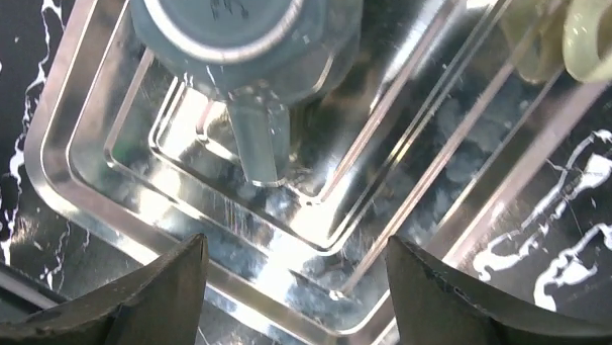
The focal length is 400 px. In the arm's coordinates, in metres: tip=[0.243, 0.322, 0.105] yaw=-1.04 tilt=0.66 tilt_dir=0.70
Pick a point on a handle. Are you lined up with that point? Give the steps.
Handle: pixel (590, 4)
Where the gripper would land if lowered vertically: (317, 190)
Error right in the picture: about 0.135 m
Error up in the picture: about 0.097 m
Picture right, in the arm's axes = (cos(yaw), sin(yaw)) = (cos(-1.04), sin(-1.04)) = (0.506, -0.862)
Picture up, in the arm's axes = (-sin(yaw), cos(yaw)) = (0.862, 0.506)
Move = error right * picture right + error up * picture up = 0.135 * (0.506, -0.862) + 0.097 * (0.862, 0.506) = (0.152, -0.067) m
Target = tip + move = (0.243, 0.322) + (0.152, -0.067) = (0.395, 0.255) m
Distance to move = sqrt(0.152^2 + (-0.067)^2) = 0.166 m
Lined up (within 0.02 m)? 0.166 >= 0.02, so no
